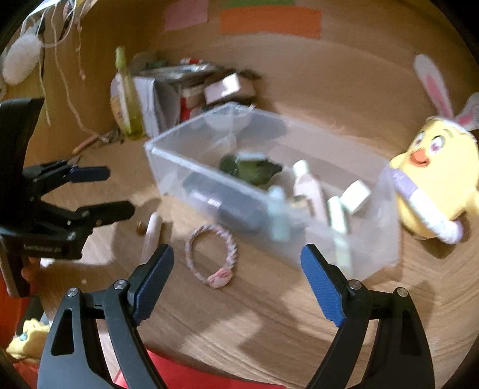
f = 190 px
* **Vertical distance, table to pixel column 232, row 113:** 65 millimeters
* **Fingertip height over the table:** 49 millimeters
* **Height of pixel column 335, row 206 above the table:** 18 millimeters
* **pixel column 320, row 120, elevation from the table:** 56 millimeters
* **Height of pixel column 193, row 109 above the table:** 55 millimeters
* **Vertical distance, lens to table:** 167 millimeters
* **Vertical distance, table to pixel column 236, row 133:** 28 millimeters
